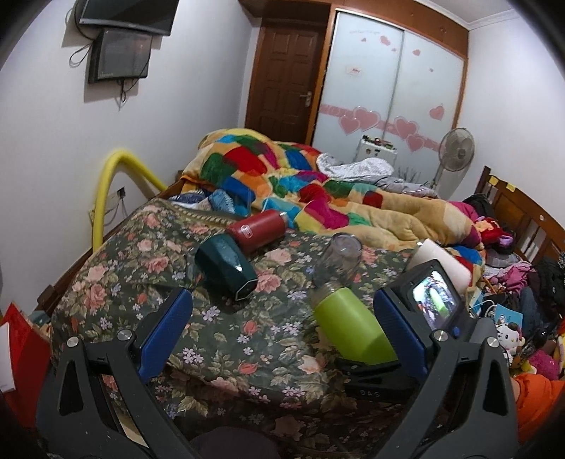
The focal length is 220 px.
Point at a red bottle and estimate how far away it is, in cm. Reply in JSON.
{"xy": [256, 231], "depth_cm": 37.8}
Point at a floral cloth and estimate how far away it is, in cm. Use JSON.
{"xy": [251, 364], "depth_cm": 23.2}
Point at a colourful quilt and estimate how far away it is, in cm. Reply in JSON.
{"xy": [267, 174], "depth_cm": 84.1}
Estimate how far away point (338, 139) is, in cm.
204.7
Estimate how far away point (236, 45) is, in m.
1.810
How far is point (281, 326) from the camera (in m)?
0.285
